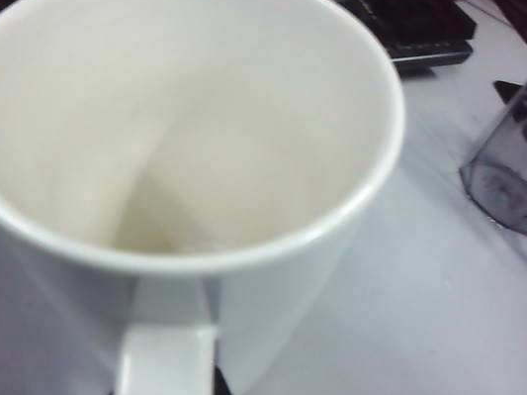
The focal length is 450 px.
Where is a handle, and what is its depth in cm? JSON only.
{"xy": [162, 371], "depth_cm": 8.2}
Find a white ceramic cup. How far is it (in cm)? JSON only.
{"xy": [170, 112], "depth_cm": 14.3}
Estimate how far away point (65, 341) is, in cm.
17.1
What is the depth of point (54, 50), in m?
0.110
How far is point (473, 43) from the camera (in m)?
0.425
